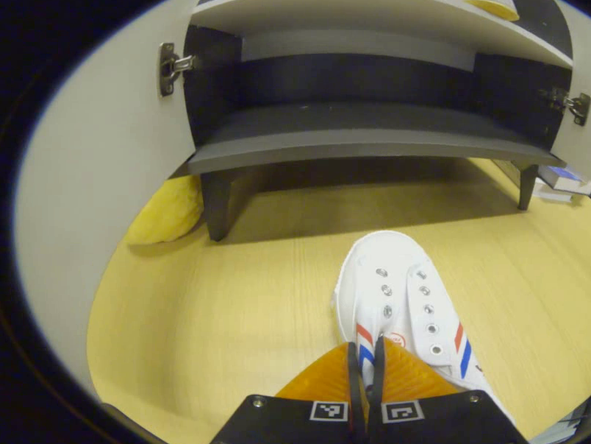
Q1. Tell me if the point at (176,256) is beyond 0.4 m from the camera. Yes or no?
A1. No

